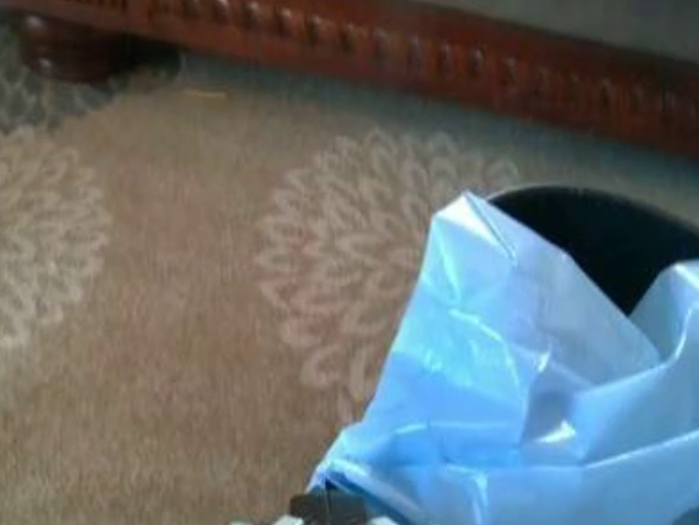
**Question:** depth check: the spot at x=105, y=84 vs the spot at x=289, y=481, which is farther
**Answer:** spot at x=105, y=84

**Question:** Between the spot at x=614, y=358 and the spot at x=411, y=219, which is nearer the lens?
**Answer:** spot at x=614, y=358

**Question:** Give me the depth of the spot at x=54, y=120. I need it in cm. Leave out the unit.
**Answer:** 74.8

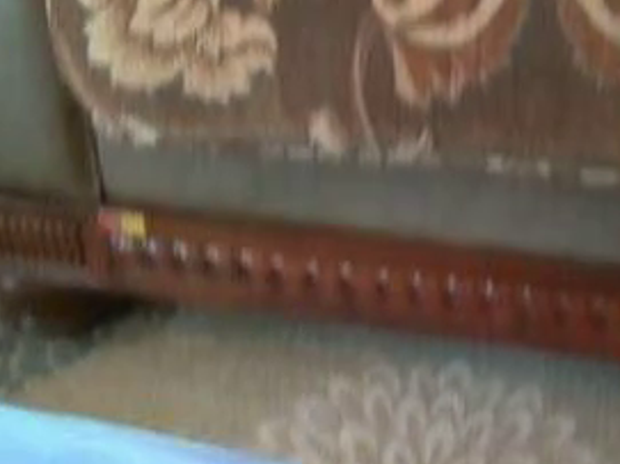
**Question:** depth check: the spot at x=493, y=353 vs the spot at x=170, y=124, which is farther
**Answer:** spot at x=493, y=353

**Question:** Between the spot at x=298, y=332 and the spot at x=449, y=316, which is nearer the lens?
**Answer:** spot at x=449, y=316

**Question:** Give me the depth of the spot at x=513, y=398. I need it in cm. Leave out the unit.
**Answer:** 85.9

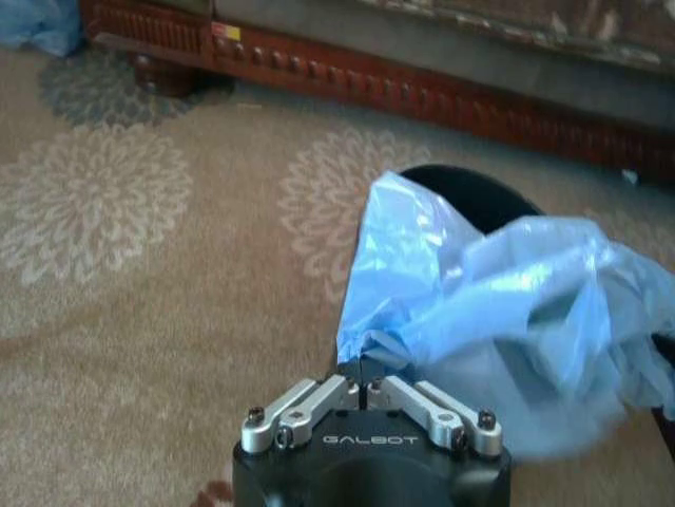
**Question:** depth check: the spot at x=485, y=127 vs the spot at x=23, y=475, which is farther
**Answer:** spot at x=485, y=127

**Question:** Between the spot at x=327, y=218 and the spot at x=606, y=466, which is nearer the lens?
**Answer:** spot at x=606, y=466

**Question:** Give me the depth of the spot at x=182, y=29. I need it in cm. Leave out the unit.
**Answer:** 69.7

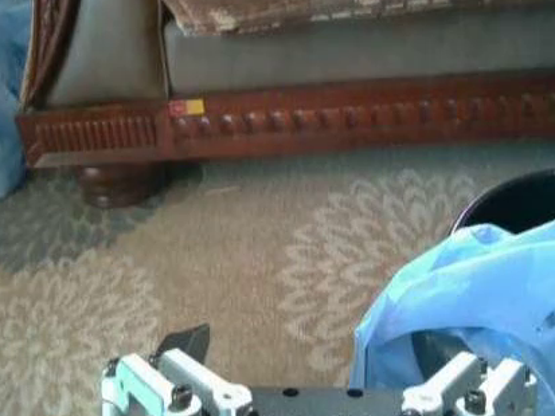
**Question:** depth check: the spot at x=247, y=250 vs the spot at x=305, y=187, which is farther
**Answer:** spot at x=305, y=187

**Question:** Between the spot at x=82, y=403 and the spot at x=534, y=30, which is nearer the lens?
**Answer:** spot at x=82, y=403

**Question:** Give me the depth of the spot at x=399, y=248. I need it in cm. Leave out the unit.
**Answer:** 66.1

